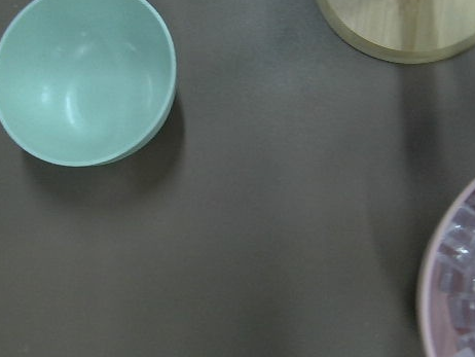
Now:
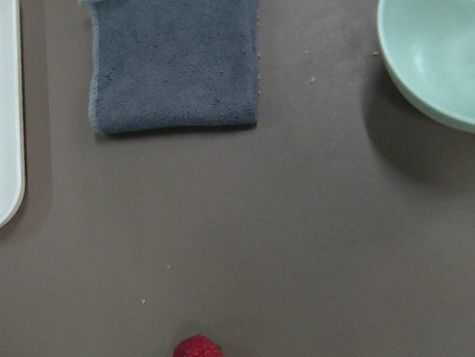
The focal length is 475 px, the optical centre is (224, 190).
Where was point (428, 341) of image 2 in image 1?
[27, 314]
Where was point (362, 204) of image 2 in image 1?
[5, 202]
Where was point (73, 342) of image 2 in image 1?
out of view
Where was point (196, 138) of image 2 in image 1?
out of view
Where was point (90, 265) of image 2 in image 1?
out of view
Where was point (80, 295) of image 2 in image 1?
out of view
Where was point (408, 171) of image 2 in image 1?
[43, 180]
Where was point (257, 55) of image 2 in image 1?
out of view
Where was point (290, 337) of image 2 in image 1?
out of view
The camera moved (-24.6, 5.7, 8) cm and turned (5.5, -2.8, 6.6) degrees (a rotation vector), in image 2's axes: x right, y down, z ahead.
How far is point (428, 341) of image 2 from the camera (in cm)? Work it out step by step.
In image 1: (27, 314)
Lens distortion: small
Without the rotation = (27, 314) rotated by (-5.5, 2.8, -6.6) degrees = (66, 382)
Shift in x = 66 - 428 = -362 px
Pixels from centre = 66 - 224 = -158 px
Depth = (focal length * move right - pixels from centre * move ahead) / shift = (475 * (-24.6) - (-158) * 8) / (-362) = (-11685 - (-1264)) / (-362) = -10421 / (-362) = 28.8 cm
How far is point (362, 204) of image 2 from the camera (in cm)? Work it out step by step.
In image 1: (5, 202)
Lens distortion: small
Without the rotation = (5, 202) rotated by (-5.5, 2.8, -6.6) degrees = (36, 271)
Shift in x = 36 - 362 = -326 px
Pixels from centre = 36 - 224 = -188 px
Depth = (focal length * move right - pixels from centre * move ahead) / shift = (475 * (-24.6) - (-188) * 8) / (-326) = (-11685 - (-1504)) / (-326) = -10181 / (-326) = 31.2 cm
